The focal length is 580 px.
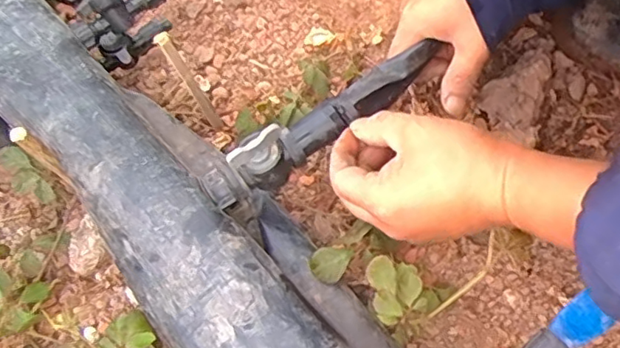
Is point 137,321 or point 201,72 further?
point 201,72

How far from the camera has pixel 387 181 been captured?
0.355 metres

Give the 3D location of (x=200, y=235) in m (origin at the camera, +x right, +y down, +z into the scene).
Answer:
(-0.070, 0.039, 0.369)

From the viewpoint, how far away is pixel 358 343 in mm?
393

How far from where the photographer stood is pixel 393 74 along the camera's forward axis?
1.398 feet

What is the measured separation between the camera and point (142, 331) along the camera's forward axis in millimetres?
358

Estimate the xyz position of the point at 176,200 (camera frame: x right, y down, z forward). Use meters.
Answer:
(-0.089, 0.018, 0.383)

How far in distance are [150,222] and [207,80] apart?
8.37 inches

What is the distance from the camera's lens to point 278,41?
553mm

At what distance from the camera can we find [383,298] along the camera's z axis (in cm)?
34.4

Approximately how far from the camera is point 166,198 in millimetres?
384

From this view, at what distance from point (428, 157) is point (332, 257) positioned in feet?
0.342

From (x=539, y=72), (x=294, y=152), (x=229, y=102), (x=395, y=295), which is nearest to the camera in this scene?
(x=395, y=295)

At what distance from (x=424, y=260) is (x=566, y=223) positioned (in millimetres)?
157

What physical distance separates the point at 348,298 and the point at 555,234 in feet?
0.499

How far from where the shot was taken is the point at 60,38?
48.4 centimetres

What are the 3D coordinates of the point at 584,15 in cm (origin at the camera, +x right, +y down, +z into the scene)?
(22.7, -13.0, 47.8)

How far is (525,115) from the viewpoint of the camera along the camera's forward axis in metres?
0.462

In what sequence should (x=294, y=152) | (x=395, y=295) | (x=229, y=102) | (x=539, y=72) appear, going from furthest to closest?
(x=229, y=102) → (x=539, y=72) → (x=294, y=152) → (x=395, y=295)

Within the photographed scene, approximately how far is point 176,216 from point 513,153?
212 millimetres

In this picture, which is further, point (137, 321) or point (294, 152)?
point (294, 152)

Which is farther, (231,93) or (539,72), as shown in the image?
(231,93)

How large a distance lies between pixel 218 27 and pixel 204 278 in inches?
12.93
